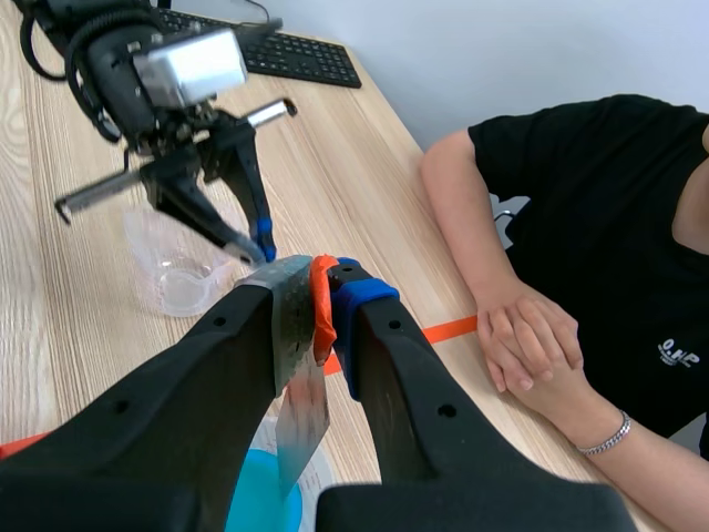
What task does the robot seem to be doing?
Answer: Two robot arms seem to be handling a thin, see-through piece of material above a table while a person sits nearby.
Depth ordering question: the spot at (264, 494) in front of point (583, 341) relative to the camera?
Answer: Yes.
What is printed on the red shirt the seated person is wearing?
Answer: The shirt is black, not red, and it has small white lettering on it.
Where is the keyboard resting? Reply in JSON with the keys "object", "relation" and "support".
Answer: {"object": "keyboard", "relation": "on", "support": "wooden table"}
Compute the depth of point (468, 294) in camera coordinates. In inches, please.
Answer: 23.1
